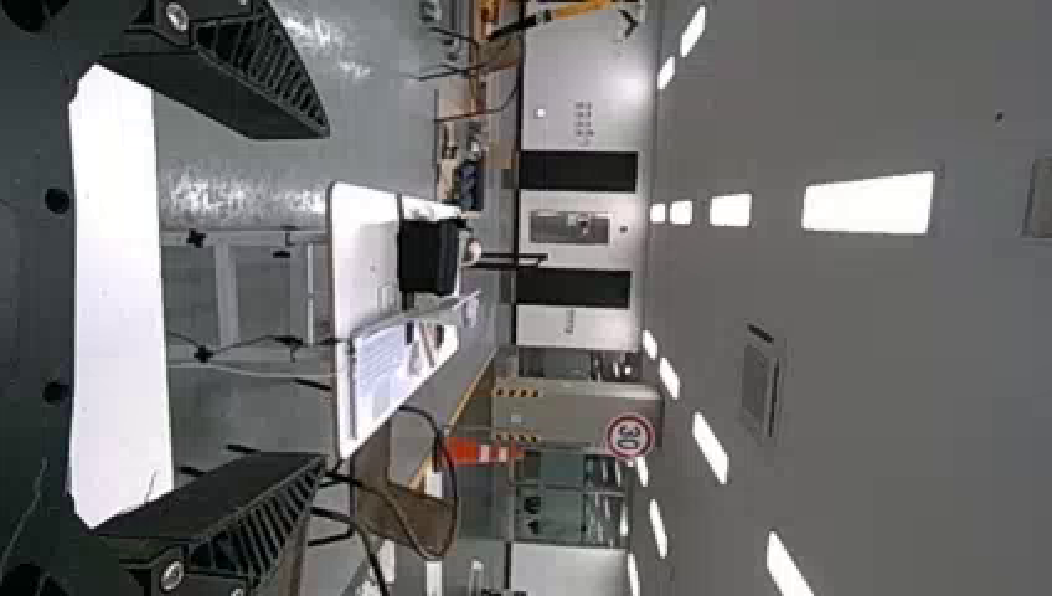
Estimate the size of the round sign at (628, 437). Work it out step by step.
True size ≈ 46.0 cm
Opposite edges: (606, 437), (653, 437)
Apparent size = 653 − 606 = 47 px
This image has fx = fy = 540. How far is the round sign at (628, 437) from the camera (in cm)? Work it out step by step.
Depth = focal length × true size / apparent size = 540 × 46.0 / 47 = 528.5 cm
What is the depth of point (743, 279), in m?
4.606
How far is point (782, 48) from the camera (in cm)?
393.6
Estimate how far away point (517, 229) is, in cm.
950.6
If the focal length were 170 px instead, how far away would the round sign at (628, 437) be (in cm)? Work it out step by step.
Depth = focal length × true size / apparent size = 170 × 46.0 / 47 = 166.4 cm
